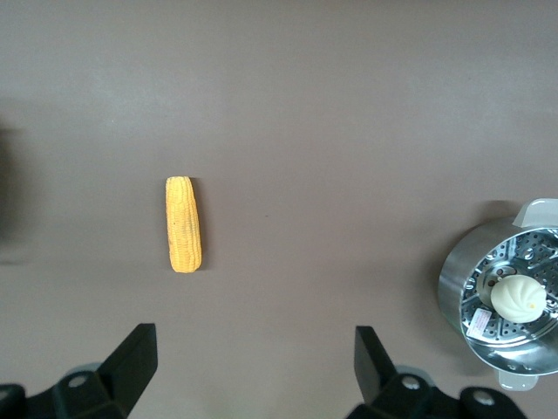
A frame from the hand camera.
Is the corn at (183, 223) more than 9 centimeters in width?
No

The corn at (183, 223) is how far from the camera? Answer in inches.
Depth: 20.6 inches.

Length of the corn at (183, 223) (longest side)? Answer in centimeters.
close to 15.4 centimeters

